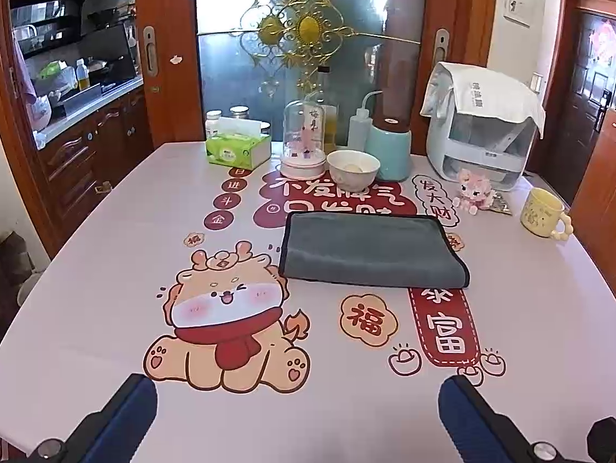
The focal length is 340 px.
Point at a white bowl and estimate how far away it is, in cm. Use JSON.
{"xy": [352, 169], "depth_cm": 68.1}
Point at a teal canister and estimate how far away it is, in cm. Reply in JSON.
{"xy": [388, 144], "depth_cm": 67.0}
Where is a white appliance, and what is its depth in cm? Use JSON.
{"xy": [486, 119], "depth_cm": 63.0}
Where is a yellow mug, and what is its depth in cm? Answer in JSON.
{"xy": [543, 211], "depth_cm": 57.2}
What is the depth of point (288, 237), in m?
0.558
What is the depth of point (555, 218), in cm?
56.9
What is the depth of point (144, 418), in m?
0.096
